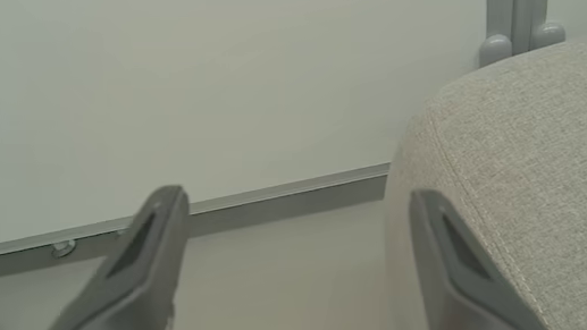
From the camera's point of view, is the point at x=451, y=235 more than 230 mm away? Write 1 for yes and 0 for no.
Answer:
0
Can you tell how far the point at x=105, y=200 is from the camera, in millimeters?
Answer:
773 mm
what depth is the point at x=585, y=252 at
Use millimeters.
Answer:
263 mm
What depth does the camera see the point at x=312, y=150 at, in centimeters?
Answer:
75.9 cm
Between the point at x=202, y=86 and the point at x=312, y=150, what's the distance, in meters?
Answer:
0.174 m
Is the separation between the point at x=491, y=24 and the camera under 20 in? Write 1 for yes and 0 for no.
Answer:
0
